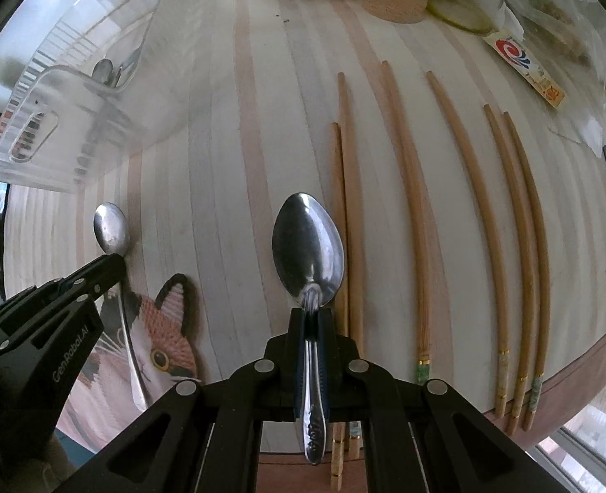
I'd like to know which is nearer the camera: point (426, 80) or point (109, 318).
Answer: point (426, 80)
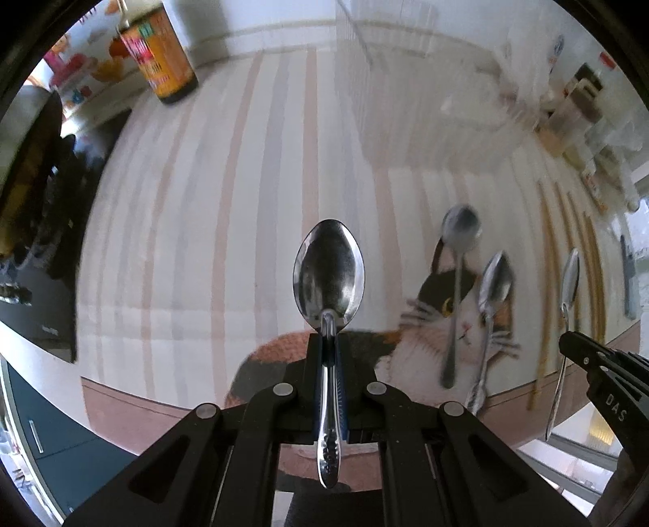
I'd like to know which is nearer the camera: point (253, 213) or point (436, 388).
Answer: point (436, 388)
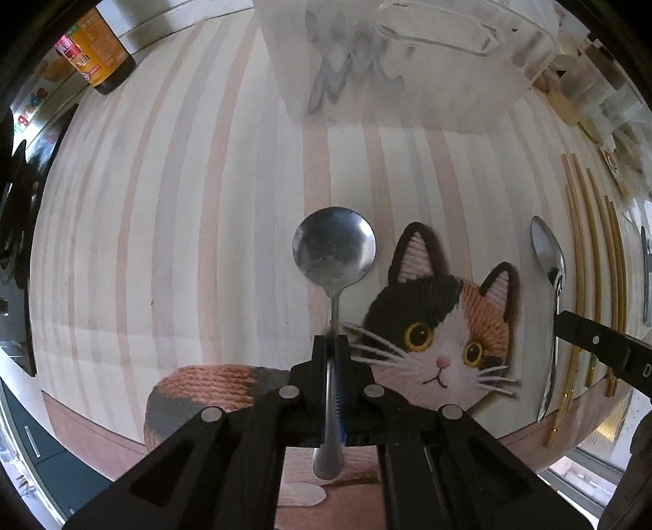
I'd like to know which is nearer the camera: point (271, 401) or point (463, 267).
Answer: point (271, 401)
